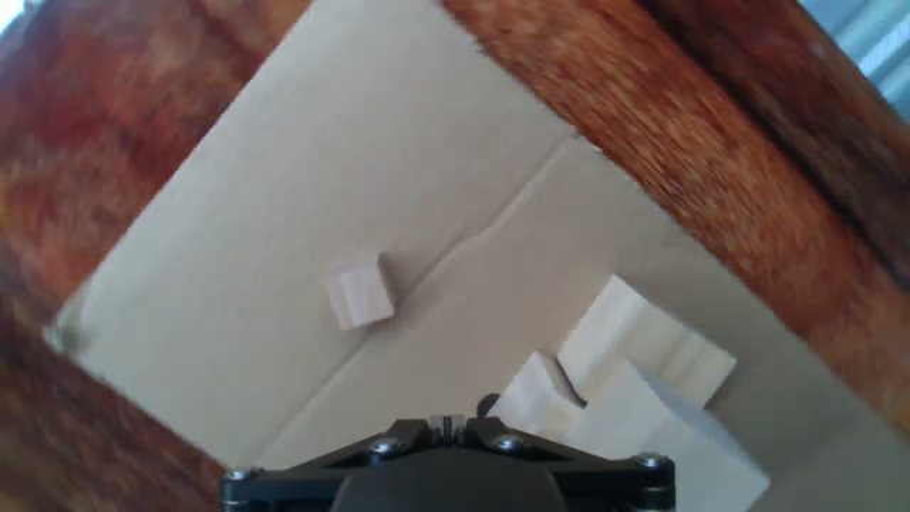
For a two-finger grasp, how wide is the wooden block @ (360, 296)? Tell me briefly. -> My estimate is 3.1 centimeters.
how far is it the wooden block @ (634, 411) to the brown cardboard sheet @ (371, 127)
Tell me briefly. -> That's roughly 20.0 centimeters.
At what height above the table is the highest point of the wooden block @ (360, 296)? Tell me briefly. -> It reaches 3.8 centimeters.
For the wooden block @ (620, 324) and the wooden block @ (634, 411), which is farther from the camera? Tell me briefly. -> The wooden block @ (620, 324).
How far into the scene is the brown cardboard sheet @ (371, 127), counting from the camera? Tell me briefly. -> That's 35.3 centimeters.
